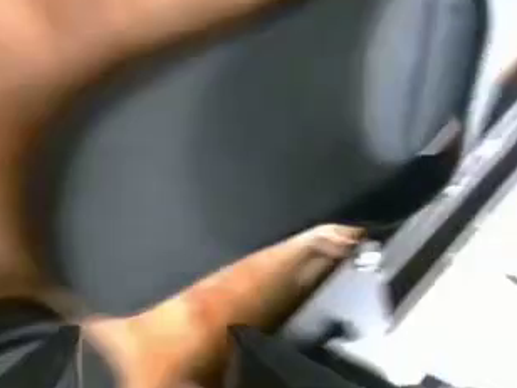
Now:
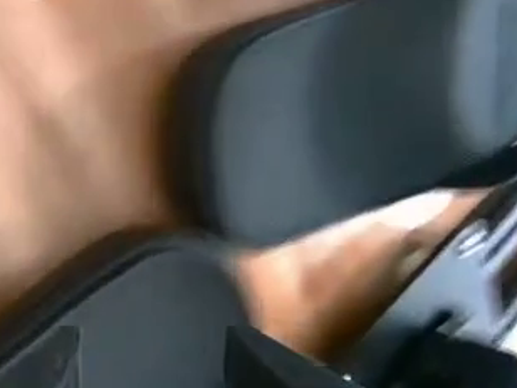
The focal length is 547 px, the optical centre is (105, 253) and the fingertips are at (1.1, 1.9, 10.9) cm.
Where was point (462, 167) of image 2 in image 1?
[366, 185]
